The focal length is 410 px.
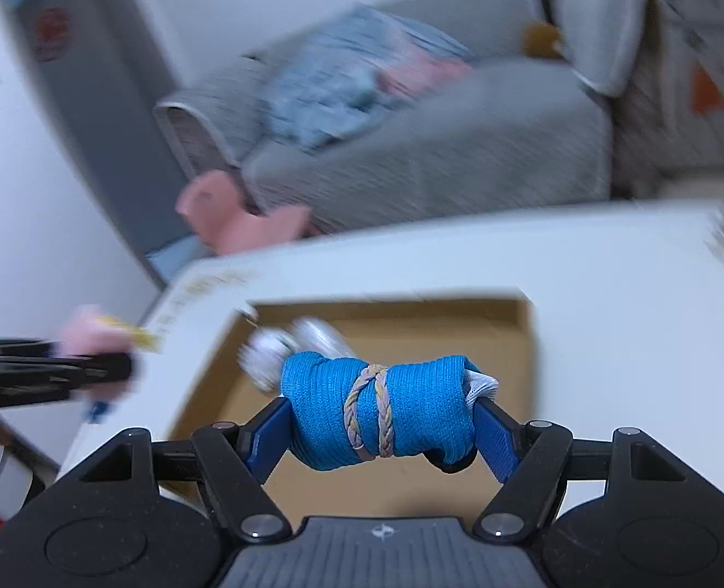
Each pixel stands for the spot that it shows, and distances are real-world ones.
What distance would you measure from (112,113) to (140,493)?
2.297 m

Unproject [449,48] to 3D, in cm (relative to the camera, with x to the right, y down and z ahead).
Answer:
(31.3, -91.4, 128.1)

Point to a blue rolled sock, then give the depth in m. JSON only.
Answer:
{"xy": [425, 407], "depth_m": 0.120}

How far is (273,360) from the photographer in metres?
0.396

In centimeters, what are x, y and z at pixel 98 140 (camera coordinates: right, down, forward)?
(-146.0, -86.1, 177.8)

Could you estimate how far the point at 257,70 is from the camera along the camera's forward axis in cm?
146.3

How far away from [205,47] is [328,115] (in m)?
1.006

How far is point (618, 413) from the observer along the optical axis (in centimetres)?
25.5

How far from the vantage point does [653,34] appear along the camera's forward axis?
673mm

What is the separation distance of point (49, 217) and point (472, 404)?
1500 mm

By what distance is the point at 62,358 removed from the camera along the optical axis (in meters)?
0.177

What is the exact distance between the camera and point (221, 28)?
1516mm

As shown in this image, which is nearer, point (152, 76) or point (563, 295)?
point (563, 295)

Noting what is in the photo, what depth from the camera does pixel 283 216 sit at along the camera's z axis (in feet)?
4.240

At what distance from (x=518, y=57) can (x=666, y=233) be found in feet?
3.958

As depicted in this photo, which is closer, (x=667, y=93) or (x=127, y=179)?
(x=667, y=93)

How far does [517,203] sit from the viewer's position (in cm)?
113.2

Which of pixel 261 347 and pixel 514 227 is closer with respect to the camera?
pixel 261 347
